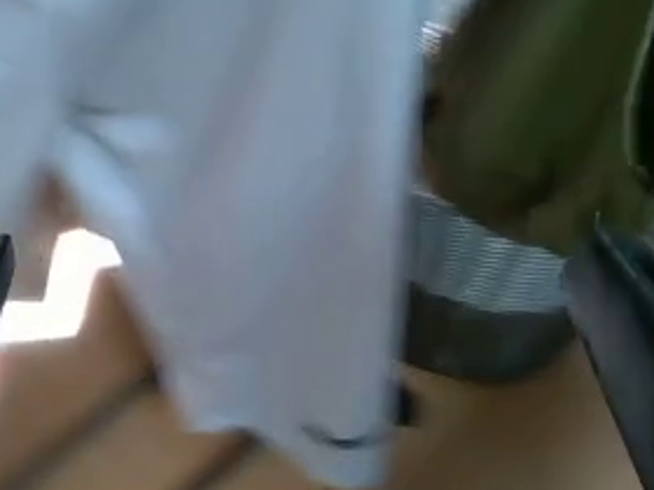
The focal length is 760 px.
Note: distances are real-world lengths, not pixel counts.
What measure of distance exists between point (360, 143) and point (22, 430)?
0.66m

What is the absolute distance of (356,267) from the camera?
1.712 ft

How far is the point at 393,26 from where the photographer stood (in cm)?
40.0

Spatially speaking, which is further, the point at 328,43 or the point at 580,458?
the point at 580,458

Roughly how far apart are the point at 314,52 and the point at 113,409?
65.0 centimetres

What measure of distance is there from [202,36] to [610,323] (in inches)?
13.06

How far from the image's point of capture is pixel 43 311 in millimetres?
998

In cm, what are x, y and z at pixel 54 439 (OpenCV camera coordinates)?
(-33.8, 24.2, 89.0)

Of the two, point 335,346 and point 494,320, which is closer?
point 335,346

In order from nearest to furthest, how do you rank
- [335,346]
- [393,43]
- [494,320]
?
1. [393,43]
2. [335,346]
3. [494,320]

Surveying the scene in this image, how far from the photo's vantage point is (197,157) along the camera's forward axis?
1.682ft

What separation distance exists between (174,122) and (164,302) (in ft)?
0.66

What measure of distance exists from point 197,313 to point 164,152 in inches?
6.69

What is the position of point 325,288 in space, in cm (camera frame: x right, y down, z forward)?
(-0.3, 3.1, 54.6)

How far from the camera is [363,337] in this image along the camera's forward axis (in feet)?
1.84

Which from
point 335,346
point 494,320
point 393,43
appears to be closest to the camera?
point 393,43

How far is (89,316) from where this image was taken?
1004mm

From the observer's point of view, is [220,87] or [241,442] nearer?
[220,87]

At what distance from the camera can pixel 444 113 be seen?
2.070 feet

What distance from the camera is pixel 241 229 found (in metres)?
0.54

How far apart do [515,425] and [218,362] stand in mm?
464

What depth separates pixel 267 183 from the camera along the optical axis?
0.50 meters

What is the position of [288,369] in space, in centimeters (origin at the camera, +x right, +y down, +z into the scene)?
(-3.4, 10.4, 62.9)
